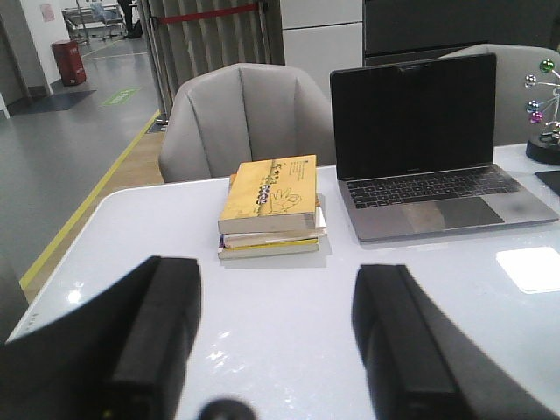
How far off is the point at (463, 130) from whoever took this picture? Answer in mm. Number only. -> 808
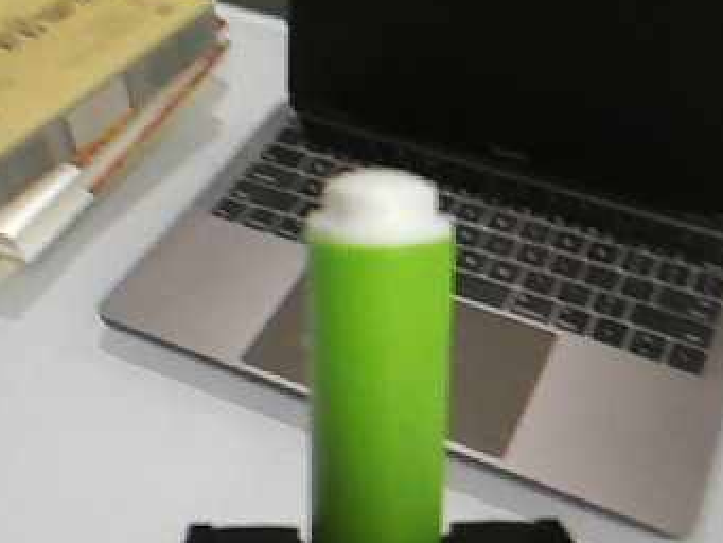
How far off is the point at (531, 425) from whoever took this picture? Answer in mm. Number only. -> 481
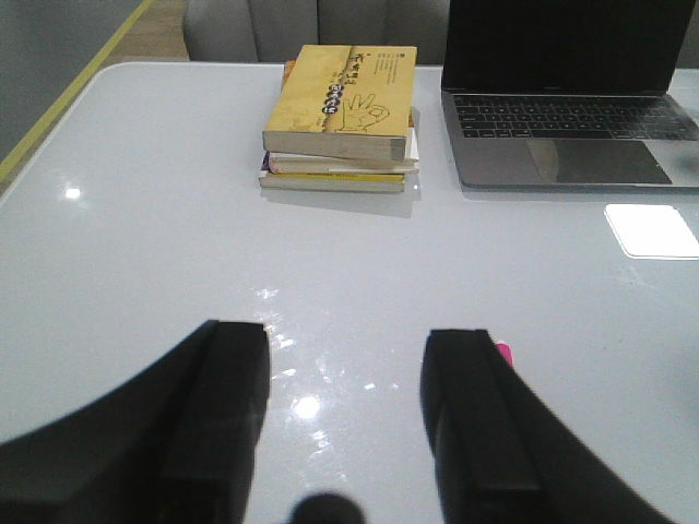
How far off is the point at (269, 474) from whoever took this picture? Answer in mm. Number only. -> 346
